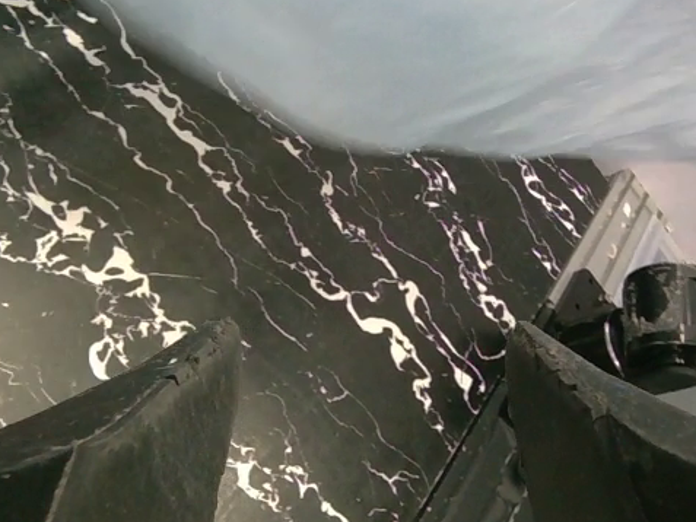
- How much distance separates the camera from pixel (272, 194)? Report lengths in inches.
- 17.0 in, roughly.
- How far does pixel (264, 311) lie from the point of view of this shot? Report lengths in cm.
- The camera is 40.0 cm from pixel (264, 311).
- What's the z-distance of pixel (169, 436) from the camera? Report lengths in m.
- 0.102 m, roughly.
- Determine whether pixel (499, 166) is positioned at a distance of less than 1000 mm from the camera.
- Yes.
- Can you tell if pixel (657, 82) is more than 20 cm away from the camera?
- Yes.
